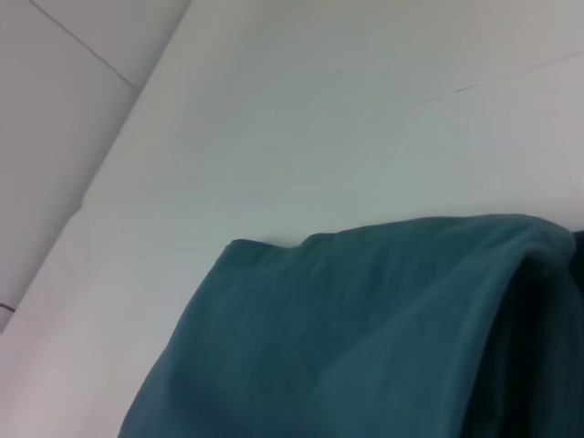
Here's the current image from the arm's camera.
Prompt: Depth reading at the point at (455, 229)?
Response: Roughly 0.305 m.

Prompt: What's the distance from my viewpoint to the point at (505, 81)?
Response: 0.345 m.

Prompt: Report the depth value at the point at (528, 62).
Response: 0.341 m.

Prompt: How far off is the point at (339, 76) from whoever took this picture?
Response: The depth is 0.488 m.

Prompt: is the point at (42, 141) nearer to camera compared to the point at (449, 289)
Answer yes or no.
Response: no

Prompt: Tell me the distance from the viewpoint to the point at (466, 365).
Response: Looks like 0.252 m.

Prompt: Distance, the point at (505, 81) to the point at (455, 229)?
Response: Roughly 0.108 m in a straight line.

